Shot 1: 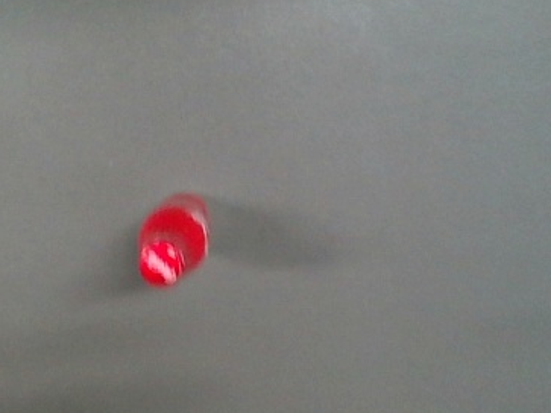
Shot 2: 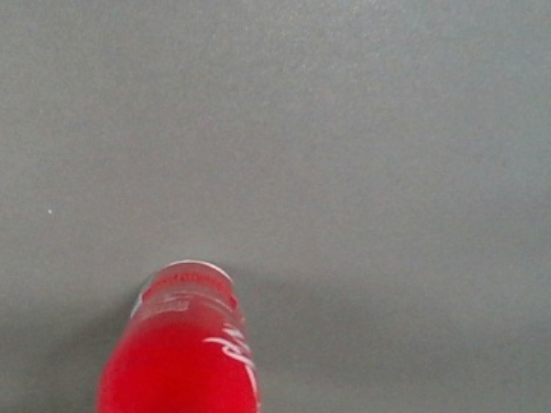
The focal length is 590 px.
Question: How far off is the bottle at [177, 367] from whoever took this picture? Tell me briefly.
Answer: Maybe 6.1 inches.

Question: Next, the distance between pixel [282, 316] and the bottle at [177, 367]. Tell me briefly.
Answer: I'd say 5.1 inches.

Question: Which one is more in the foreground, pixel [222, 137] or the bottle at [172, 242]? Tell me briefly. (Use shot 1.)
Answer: The nearer one is the bottle at [172, 242].

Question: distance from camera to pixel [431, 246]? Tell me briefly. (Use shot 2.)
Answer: 11.3 inches or so.

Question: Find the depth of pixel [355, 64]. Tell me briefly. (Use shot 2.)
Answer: That's 10.8 inches.

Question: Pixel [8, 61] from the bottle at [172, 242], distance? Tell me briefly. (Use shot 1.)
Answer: approx 10.1 inches

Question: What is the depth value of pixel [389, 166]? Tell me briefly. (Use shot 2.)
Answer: The depth is 11.1 inches.

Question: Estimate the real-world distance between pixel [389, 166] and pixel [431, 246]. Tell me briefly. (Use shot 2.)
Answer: I get 1.7 inches.

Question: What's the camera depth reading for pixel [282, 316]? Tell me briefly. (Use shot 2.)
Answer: 11.0 inches.

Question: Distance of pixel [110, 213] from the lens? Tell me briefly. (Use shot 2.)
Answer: About 10.4 inches from the camera.

